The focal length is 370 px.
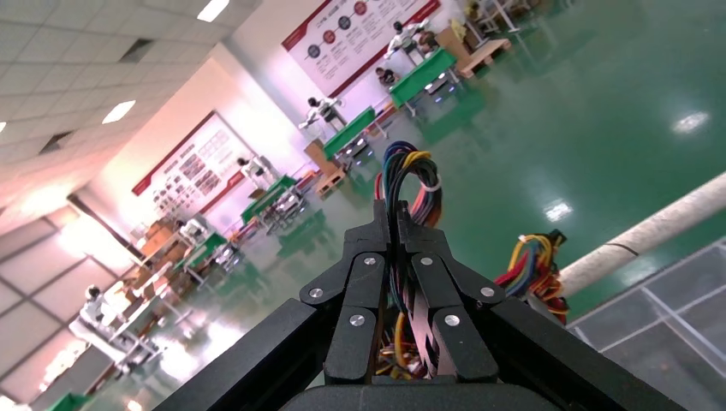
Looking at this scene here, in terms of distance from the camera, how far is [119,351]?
18.566ft

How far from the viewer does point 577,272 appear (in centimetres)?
39.8

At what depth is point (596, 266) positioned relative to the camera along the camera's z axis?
39.2 cm

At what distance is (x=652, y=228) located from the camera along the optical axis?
377 mm

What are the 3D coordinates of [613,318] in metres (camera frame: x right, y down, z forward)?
(0.258, 0.114, 0.385)

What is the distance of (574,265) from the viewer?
0.404m

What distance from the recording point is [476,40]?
238.32 inches

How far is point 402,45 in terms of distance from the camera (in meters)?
6.085

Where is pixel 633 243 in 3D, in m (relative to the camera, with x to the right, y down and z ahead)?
(0.277, 0.035, 0.382)

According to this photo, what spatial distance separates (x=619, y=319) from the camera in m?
0.384

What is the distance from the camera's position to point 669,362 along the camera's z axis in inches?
13.50

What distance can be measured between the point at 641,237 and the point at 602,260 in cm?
4.4

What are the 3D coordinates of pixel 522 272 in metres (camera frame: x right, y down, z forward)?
(0.136, 0.055, 0.322)
